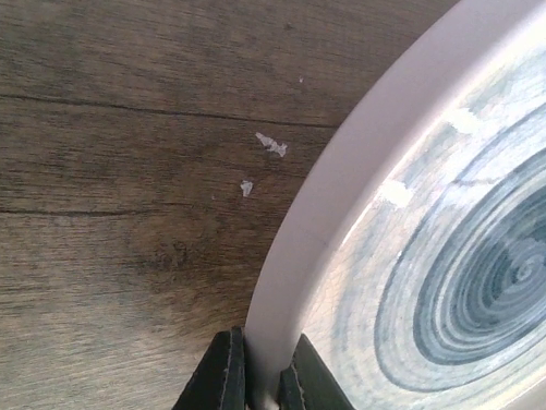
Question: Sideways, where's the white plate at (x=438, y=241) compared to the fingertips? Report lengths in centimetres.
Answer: 4.3 cm right

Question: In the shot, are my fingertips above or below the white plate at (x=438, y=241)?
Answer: below

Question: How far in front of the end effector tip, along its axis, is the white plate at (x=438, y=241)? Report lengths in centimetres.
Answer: around 1.9 cm

